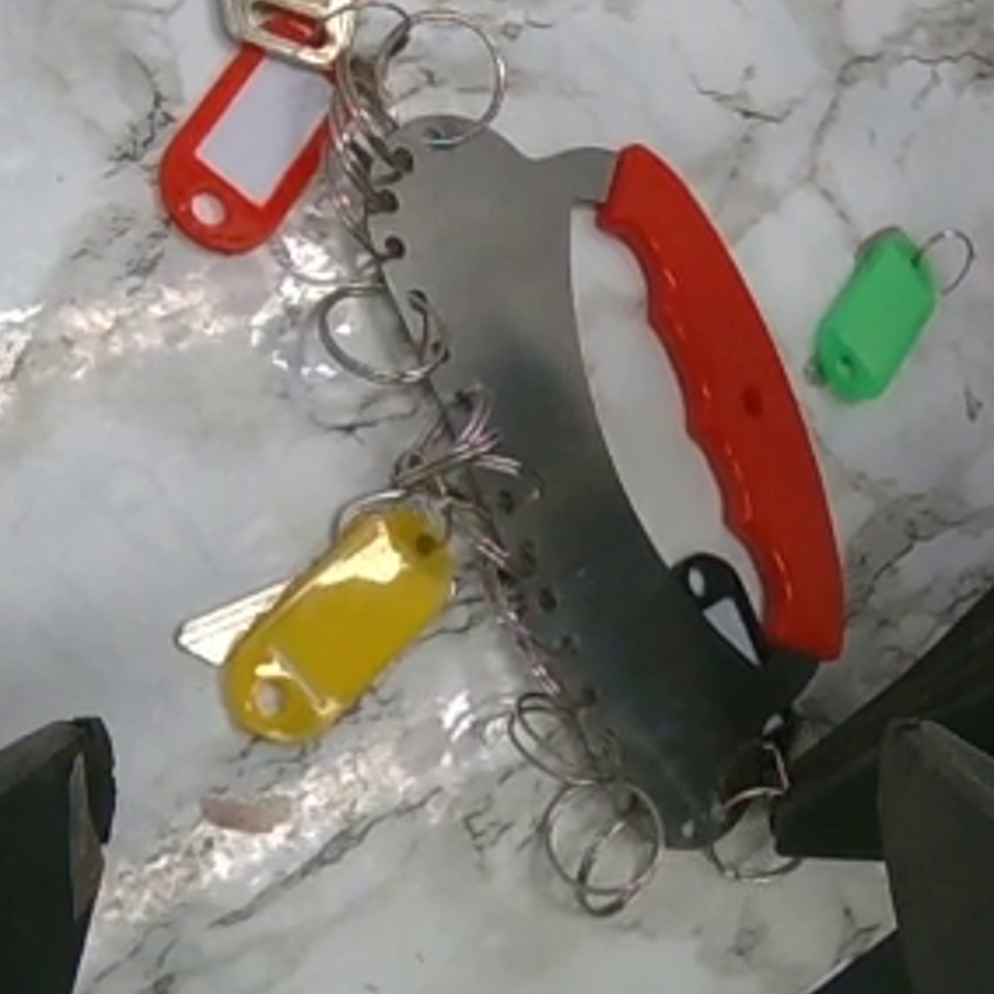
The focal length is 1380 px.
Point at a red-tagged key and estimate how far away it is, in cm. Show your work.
Position in the image: (239, 162)
Edge pixels: (196, 111), (305, 187)
Size in the image = sqrt((305 - 196)^2 + (187 - 111)^2) = 133 px
Real size ≈ 2.2 cm
Distance from the camera = focal length * real size / size in the image = 1380 * 2.2 / 133 = 22.8 cm
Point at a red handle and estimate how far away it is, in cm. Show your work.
Position in the image: (743, 418)
Edge pixels: (631, 147), (838, 652)
Size in the image = sqrt((838 - 631)^2 + (652 - 147)^2) = 546 px
Real size ≈ 11.8 cm
Distance from the camera = focal length * real size / size in the image = 1380 * 11.8 / 546 = 29.8 cm
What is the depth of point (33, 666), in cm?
21.0
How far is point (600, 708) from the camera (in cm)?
26.9
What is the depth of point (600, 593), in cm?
26.9
